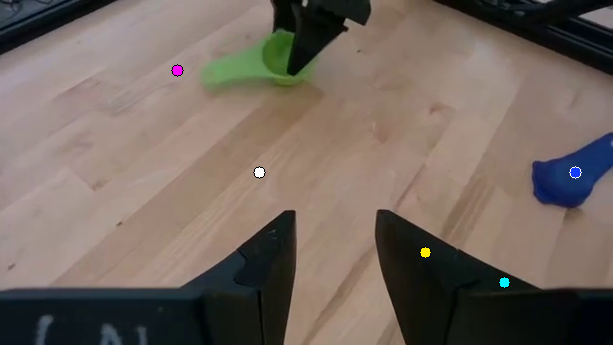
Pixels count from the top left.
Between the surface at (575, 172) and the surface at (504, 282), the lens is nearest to the surface at (504, 282).
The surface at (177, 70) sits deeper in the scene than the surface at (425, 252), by 0.317m.
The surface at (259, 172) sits 0.320m from the camera.
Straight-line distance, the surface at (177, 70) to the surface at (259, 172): 0.188m.
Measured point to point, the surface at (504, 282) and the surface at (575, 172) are 0.348m apart.
